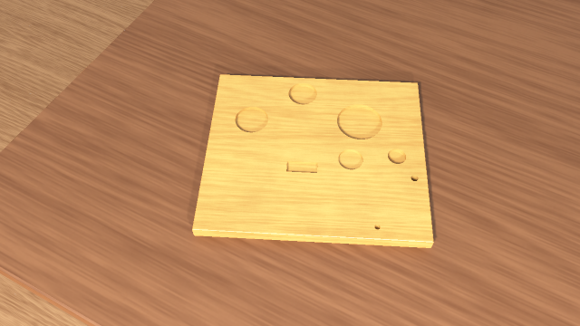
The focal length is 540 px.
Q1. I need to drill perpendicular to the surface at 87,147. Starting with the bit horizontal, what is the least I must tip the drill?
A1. About 90 deg

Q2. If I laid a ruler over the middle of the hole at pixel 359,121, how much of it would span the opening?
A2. About 4.6 cm

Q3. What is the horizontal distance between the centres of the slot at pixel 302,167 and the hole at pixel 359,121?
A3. About 8.1 cm

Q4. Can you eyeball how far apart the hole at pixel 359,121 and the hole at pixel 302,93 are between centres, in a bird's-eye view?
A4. About 6.9 cm

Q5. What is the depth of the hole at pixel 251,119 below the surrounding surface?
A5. About 0.4 cm

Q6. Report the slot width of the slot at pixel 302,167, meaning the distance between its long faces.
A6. About 1.2 cm

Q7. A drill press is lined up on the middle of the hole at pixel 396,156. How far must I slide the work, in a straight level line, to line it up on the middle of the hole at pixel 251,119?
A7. About 15.1 cm

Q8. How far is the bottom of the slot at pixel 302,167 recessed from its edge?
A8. About 0.3 cm

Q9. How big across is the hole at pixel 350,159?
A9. About 2.4 cm

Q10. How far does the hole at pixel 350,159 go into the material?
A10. About 0.4 cm

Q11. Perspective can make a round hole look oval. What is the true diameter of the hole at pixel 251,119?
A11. About 3.4 cm

